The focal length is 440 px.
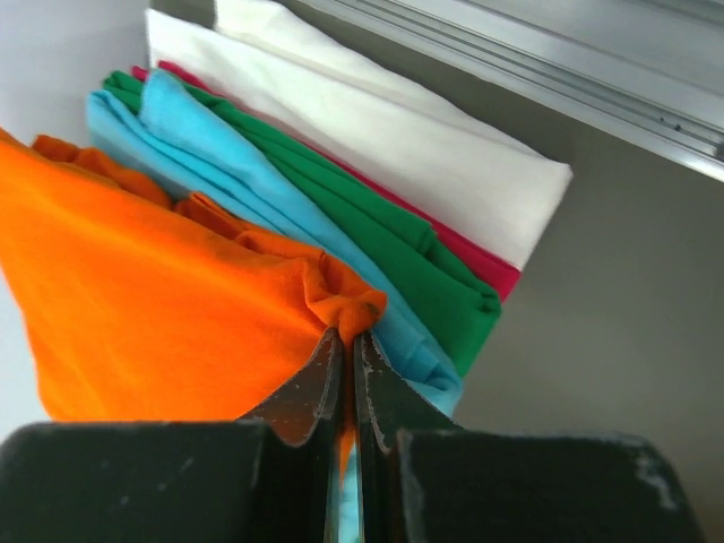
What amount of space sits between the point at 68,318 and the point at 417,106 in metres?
0.178

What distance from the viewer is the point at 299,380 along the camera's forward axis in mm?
97

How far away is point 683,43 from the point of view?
6.13 inches

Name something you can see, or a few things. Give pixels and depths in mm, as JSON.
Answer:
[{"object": "orange t-shirt", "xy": [148, 283], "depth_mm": 174}]

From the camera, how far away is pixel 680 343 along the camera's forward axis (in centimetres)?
16.2

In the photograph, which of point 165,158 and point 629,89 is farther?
point 165,158

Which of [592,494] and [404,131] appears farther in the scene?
[404,131]

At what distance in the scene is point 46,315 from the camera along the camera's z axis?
20.5cm

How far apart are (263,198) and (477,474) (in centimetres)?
16.5

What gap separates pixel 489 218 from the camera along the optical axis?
16.6 cm

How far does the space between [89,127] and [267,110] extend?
0.092 m

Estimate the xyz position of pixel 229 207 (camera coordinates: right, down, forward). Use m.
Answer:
(-0.056, -0.028, 0.185)

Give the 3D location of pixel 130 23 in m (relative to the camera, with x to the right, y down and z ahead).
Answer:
(-0.129, -0.140, 0.244)

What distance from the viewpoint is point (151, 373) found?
17.7 centimetres

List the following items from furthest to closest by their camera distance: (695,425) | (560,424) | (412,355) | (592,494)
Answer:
(560,424)
(695,425)
(412,355)
(592,494)

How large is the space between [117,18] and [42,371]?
0.194 meters

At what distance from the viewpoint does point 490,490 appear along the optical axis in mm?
31

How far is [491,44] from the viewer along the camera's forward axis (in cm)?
18.5
